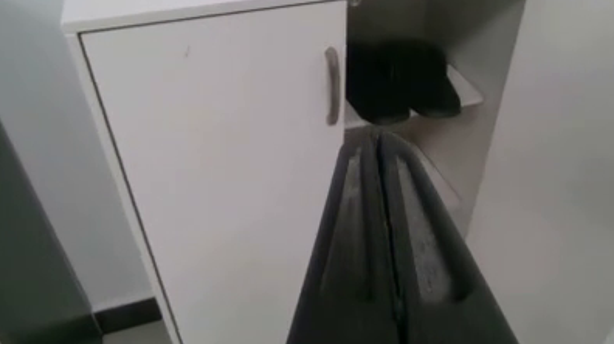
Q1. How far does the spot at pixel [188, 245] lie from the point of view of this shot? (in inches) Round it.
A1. Approximately 21 inches.

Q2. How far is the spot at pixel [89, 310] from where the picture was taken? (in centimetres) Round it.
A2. It's roughly 84 centimetres from the lens.

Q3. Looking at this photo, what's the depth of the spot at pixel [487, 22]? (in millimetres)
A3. Somewhere near 563 millimetres.

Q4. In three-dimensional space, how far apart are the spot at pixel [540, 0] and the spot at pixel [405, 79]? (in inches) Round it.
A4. Somewhere around 7 inches.

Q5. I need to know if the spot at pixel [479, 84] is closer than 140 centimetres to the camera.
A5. Yes.

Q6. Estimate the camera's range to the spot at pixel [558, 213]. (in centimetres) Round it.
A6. I'd say 56 centimetres.

